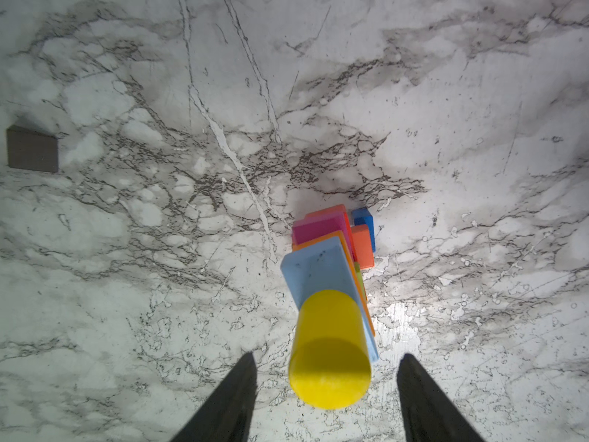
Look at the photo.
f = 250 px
> the depth at the yellow round wood block at x=329, y=345?
A) 8 centimetres
B) 24 centimetres
C) 14 centimetres
D) 5 centimetres
A
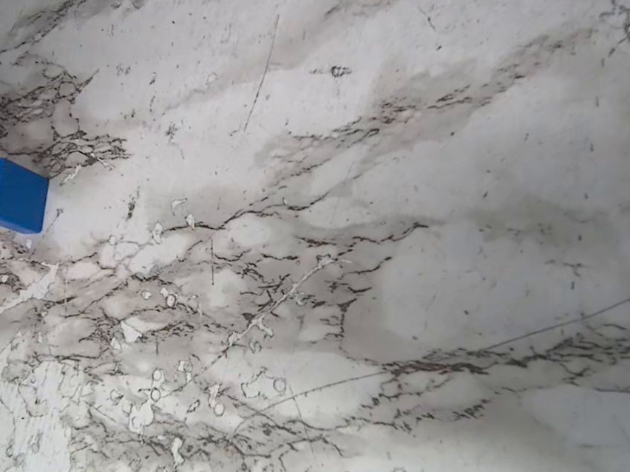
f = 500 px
> the depth at pixel x=3, y=88?
A) 29 centimetres
B) 19 centimetres
A
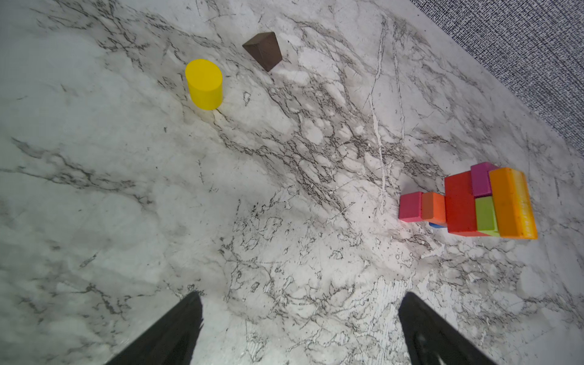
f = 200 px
> the depth at the tower at x=474, y=202?
A) 36 centimetres
B) 11 centimetres
C) 20 centimetres
D) 6 centimetres
C
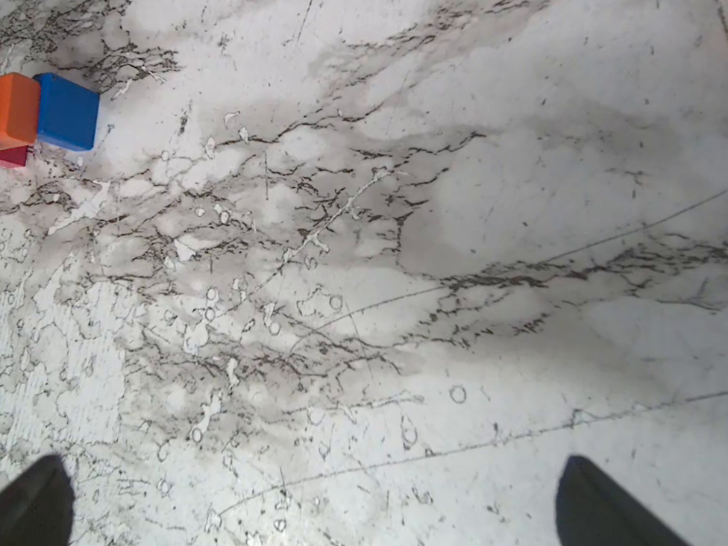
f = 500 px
> the depth at the blue cube at x=68, y=111?
A) 39 centimetres
B) 23 centimetres
B
